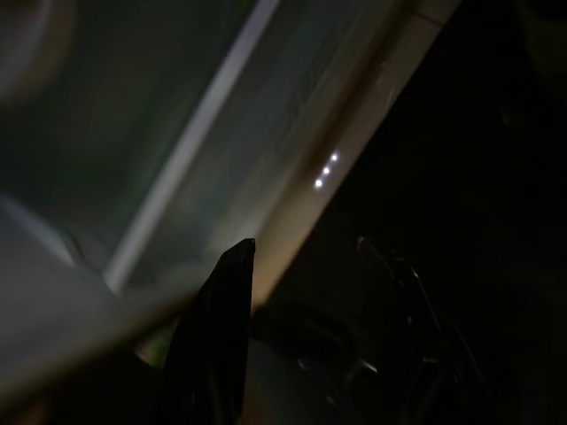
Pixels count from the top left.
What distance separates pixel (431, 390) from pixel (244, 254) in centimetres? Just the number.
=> 5.5
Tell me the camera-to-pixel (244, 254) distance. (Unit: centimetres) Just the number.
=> 9.9
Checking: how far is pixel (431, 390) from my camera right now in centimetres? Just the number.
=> 6.6
